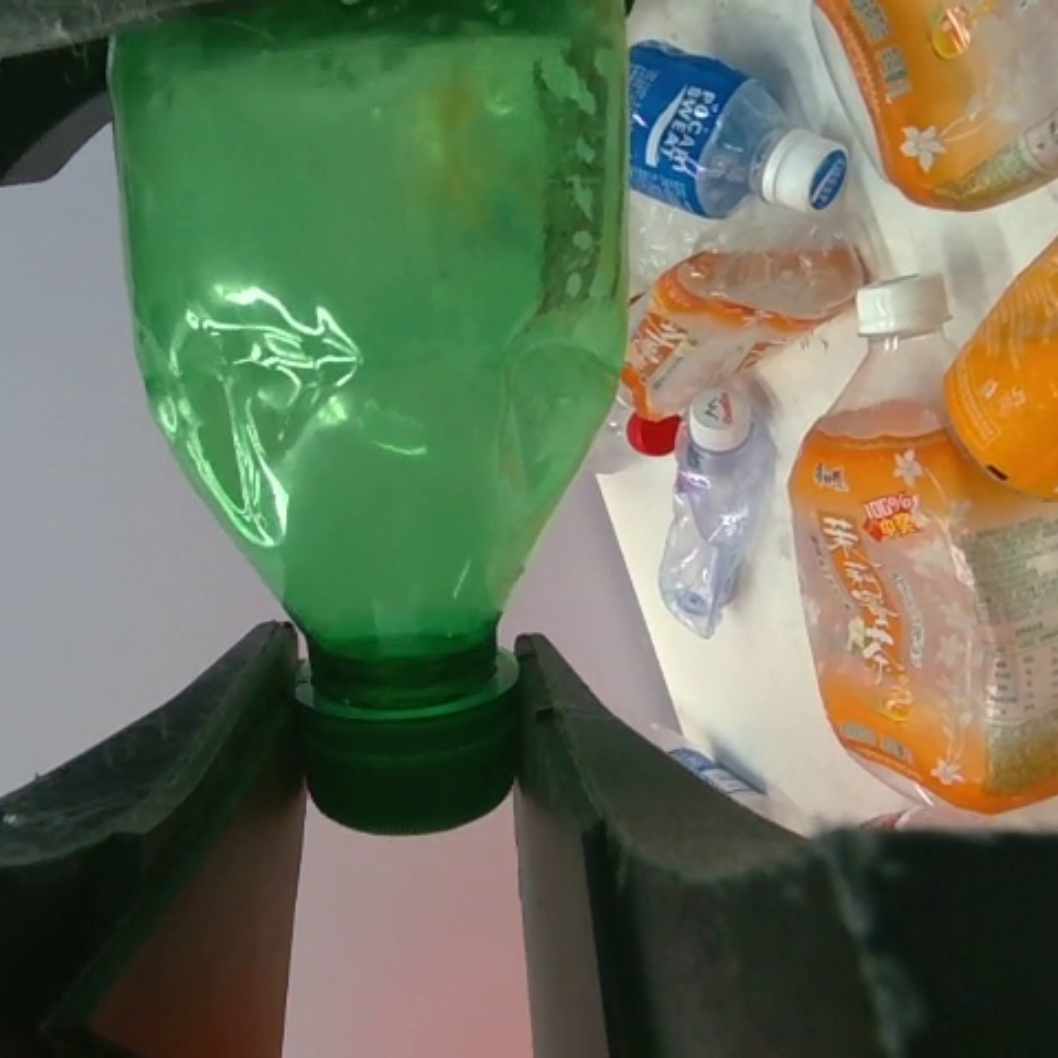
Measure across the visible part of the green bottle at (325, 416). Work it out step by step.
Real span ≈ 5.2 cm
Endpoints: (155, 416), (602, 416)
Span in pixels = 602 - 155 = 447 px
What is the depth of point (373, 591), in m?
0.109
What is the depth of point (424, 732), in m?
0.115
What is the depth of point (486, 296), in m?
0.099
